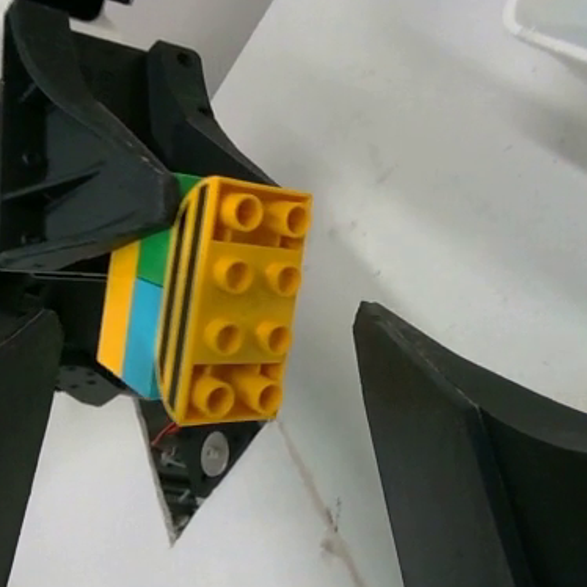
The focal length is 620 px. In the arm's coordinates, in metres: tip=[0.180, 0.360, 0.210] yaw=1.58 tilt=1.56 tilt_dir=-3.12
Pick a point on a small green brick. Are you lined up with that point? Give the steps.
Small green brick: at (154, 248)
Where the gripper would land if it went straight down: (269, 343)
Offset right in the image ≈ -0.019 m
Offset up in the image ≈ 0.030 m
Image right, in the arm's axes = (cos(yaw), sin(yaw)) = (cos(1.58), sin(1.58)) = (-0.009, 1.000)
Image up, in the arm's axes = (-sin(yaw), cos(yaw)) = (-1.000, -0.009)
Move = offset right × image right + offset up × image up = -0.019 × (-0.009, 1.000) + 0.030 × (-1.000, -0.009) = (-0.030, -0.019) m
Target = tip + move = (0.180, 0.360) + (-0.030, -0.019) = (0.150, 0.341) m
Distance to move = √((-0.030)² + (-0.019)²) = 0.036 m
Lined up (within 0.02 m)? 0.036 ≥ 0.02, so no
